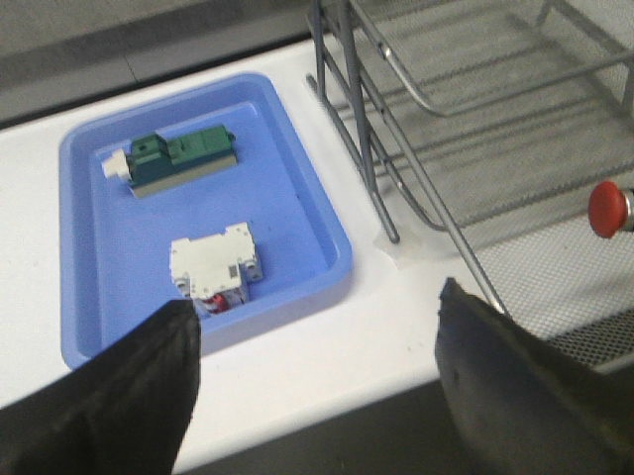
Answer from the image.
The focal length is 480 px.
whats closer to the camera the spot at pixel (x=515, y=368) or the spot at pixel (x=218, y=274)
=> spot at pixel (x=515, y=368)
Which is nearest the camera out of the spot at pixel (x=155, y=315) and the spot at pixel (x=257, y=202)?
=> spot at pixel (x=155, y=315)
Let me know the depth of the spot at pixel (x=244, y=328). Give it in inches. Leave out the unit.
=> 16.3
